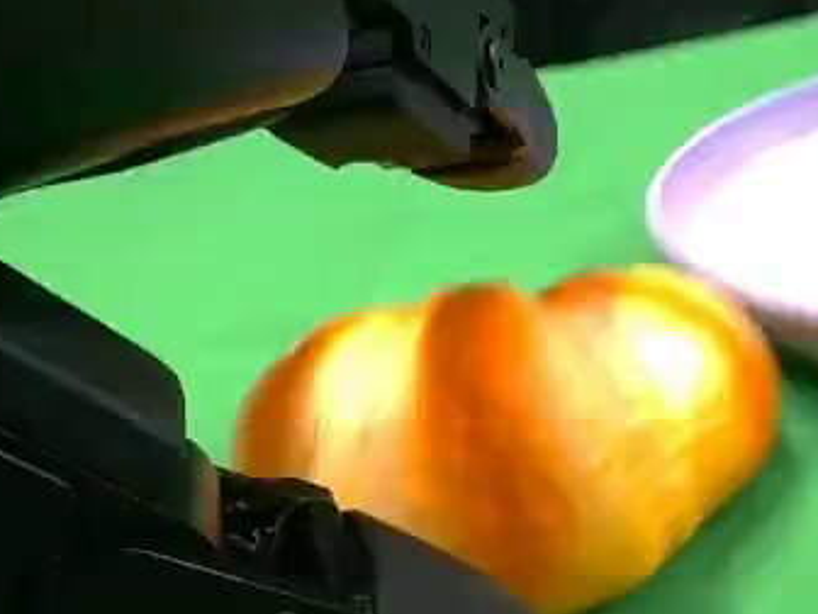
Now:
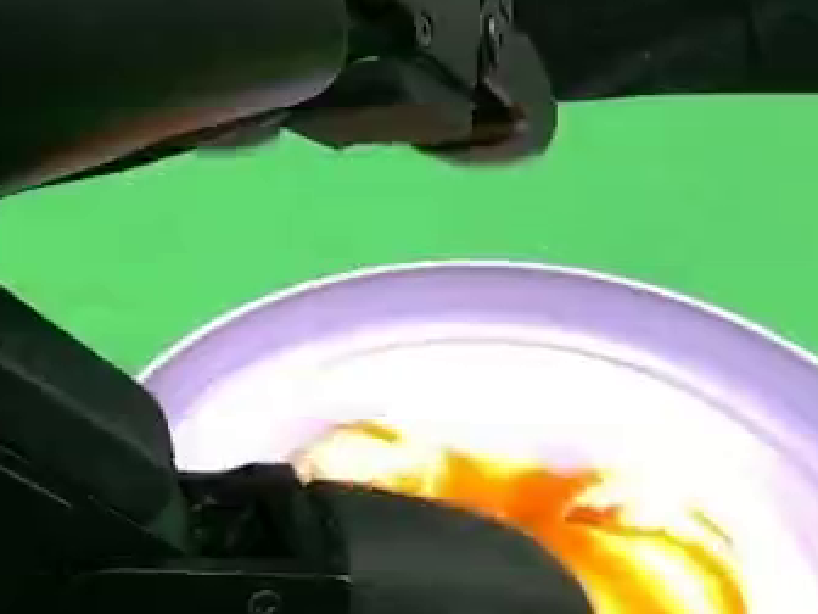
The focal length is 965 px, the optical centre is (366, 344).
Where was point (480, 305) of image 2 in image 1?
out of view
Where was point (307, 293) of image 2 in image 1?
[794, 91]
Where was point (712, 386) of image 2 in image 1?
out of view
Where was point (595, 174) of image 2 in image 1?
out of view
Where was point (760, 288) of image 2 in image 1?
out of view
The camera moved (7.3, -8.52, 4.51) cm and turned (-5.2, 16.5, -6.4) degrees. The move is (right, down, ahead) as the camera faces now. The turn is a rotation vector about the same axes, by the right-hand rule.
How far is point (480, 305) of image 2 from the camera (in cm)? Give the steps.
Match in image 1: out of view, so can't triangulate
Depth by eye ~ 29.5 cm
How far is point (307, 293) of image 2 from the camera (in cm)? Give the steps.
Match in image 1: (794, 91)
Lens distortion: small
Without the rotation = (794, 91) rotated by (5.2, -16.5, 6.4) degrees = (526, 52)
Shift in y = 52 - 293 = -241 px
Pixels from centre = 52 - 344 = -292 px
Depth = (focal length * move down - pixels from centre * move ahead) / shift = (965 * (-8.52) - (-292) * 4.51) / (-241) = (-8221.8 - (-1316.92)) / (-241) = -6904.88 / (-241) = 28.7 cm
